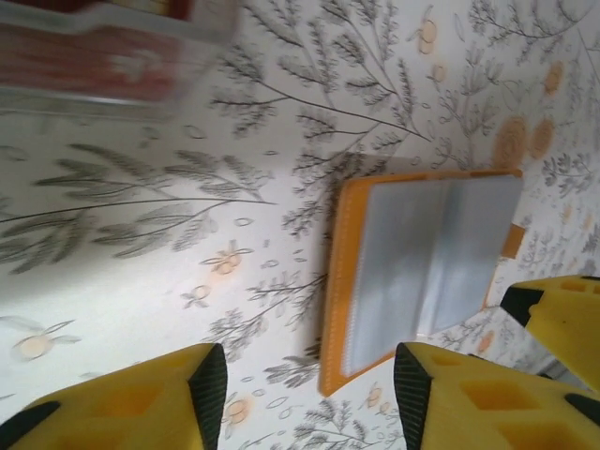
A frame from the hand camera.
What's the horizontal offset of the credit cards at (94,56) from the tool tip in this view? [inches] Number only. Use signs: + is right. -1.9
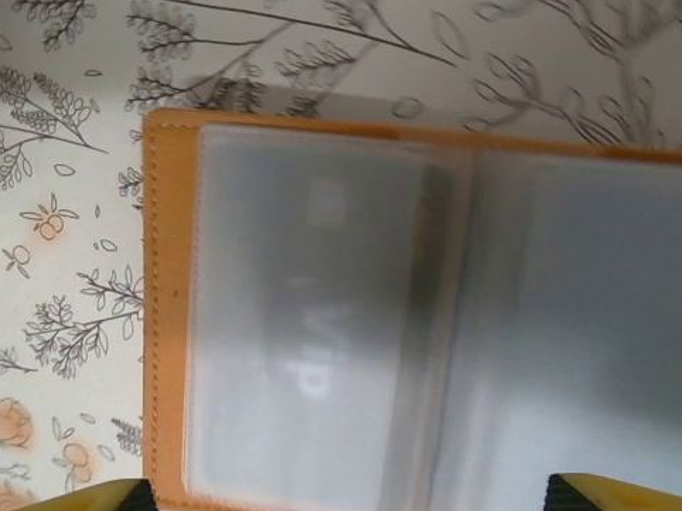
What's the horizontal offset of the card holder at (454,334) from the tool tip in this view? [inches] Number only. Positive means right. +0.9
